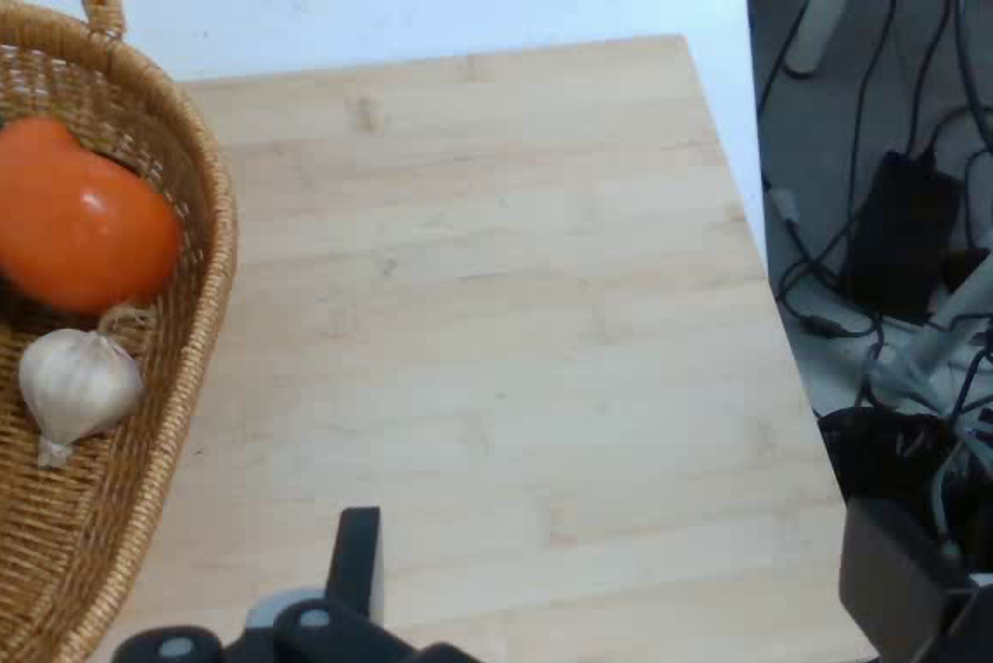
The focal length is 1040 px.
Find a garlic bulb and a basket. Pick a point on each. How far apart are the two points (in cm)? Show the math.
Garlic bulb: pixel (80, 381), depth ≈ 43.2 cm
Basket: pixel (56, 540), depth ≈ 45.2 cm
Difference across the image ≈ 7.0 cm
Depth difference = 45.2 − 43.2 = 2.0 cm
Total distance = √(difference across the image² + depth difference²) = √(7.0² + 2.0²) = 7.3 cm
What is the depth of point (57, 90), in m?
0.52
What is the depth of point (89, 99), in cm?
51.4
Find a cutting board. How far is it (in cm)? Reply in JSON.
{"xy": [502, 333], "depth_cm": 51.6}
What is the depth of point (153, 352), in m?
0.48
